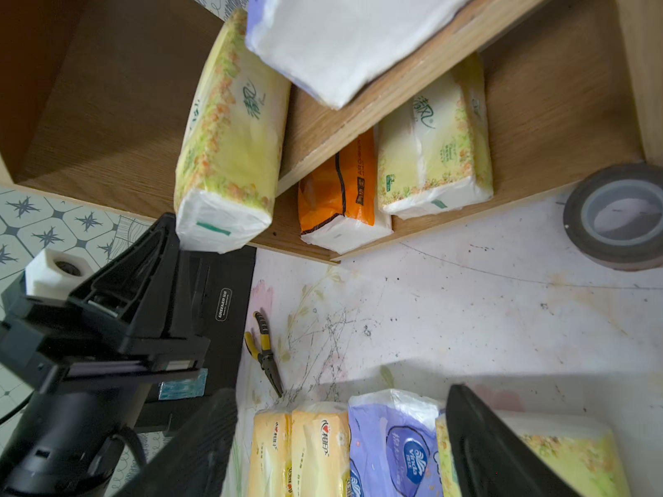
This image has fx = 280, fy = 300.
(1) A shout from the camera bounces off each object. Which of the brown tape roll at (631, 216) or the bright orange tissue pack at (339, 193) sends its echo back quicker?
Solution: the brown tape roll
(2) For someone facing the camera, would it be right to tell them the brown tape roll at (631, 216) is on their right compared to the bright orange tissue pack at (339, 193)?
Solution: no
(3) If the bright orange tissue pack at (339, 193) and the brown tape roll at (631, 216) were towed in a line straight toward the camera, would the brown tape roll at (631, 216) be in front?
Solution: yes
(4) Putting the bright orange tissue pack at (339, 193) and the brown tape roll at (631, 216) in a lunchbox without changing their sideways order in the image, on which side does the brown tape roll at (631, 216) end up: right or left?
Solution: right
